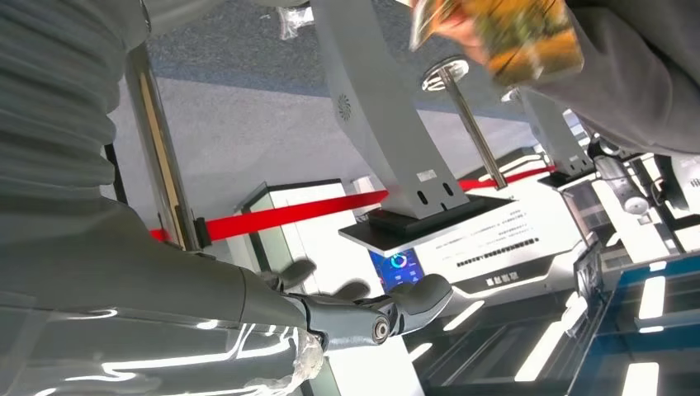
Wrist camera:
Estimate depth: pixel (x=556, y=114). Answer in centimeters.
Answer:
Looks like 330.8 centimeters.
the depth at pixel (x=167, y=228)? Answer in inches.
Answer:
Maybe 29.1 inches.
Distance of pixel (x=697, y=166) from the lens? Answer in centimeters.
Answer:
Looks like 135.2 centimeters.
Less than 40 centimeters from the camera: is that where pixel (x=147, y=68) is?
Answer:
no
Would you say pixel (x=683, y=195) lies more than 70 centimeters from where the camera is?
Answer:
yes
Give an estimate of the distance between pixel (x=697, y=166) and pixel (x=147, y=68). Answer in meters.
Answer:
Just about 1.887 meters.
